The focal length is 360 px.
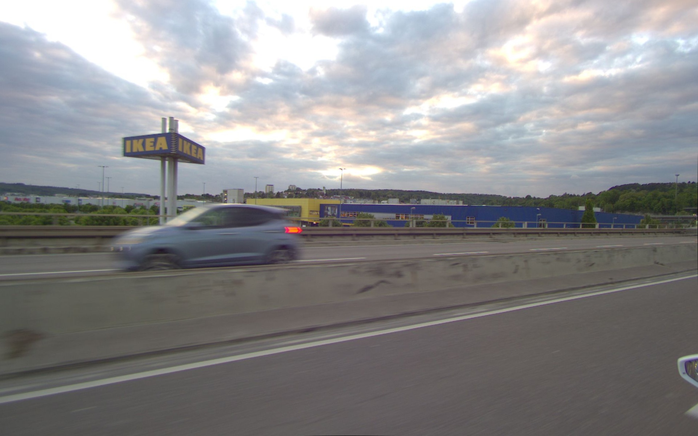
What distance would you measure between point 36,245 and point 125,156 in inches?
2291

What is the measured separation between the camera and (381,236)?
17.9 meters

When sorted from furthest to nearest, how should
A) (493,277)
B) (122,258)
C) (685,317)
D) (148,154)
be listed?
(148,154), (122,258), (493,277), (685,317)

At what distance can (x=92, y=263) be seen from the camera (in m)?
8.91

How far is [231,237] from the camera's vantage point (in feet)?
24.2

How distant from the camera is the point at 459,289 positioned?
700cm

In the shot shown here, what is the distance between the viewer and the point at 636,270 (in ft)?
34.3

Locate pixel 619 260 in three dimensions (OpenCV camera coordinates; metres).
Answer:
(8.09, 1.16, 10.81)

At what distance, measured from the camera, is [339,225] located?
29.1 feet

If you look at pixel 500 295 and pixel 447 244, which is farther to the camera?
pixel 447 244

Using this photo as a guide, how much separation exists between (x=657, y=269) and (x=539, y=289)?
6391mm

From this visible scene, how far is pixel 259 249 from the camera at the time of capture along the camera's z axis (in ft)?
25.2

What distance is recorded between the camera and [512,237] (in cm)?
2245

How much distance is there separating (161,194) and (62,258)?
54.6 meters

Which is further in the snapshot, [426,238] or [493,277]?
[426,238]

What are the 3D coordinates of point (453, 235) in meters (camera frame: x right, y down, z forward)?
(5.82, 0.83, 20.49)

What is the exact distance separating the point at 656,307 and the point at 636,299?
0.70 metres

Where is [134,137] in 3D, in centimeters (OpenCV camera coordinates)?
(-3598, -1316, 5926)

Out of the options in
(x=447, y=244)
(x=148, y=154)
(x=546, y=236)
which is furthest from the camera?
(x=148, y=154)

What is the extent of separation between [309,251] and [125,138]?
65.6m

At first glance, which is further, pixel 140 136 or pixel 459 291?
pixel 140 136

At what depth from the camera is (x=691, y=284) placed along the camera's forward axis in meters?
9.09

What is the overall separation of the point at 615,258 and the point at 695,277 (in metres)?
2.07
